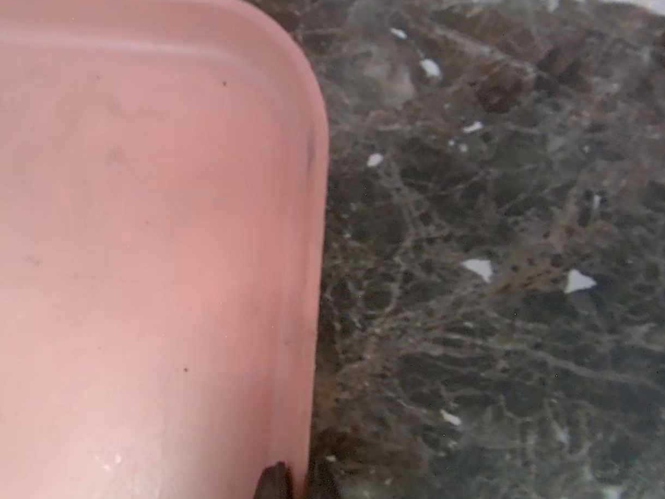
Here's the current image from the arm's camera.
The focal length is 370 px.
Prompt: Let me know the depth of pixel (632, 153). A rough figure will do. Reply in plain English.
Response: The depth of pixel (632, 153) is 116 millimetres.

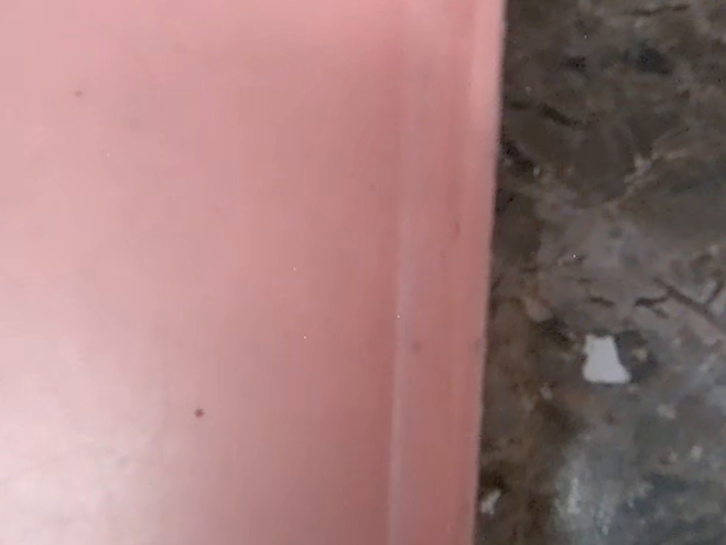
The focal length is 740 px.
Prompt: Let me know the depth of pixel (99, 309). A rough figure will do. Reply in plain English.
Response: The depth of pixel (99, 309) is 94 millimetres.

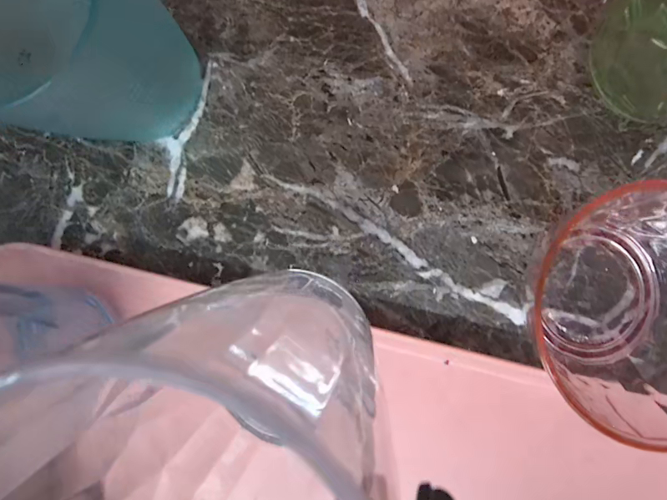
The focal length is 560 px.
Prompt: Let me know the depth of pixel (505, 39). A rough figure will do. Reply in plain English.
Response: The depth of pixel (505, 39) is 273 millimetres.

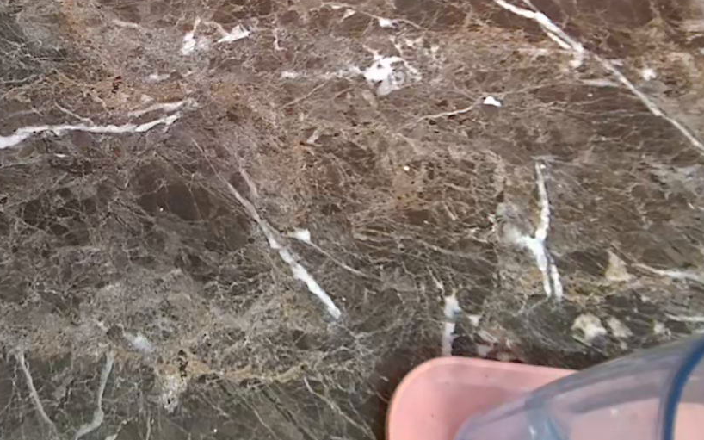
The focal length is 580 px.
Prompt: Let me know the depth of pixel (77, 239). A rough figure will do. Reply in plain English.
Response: The depth of pixel (77, 239) is 280 millimetres.

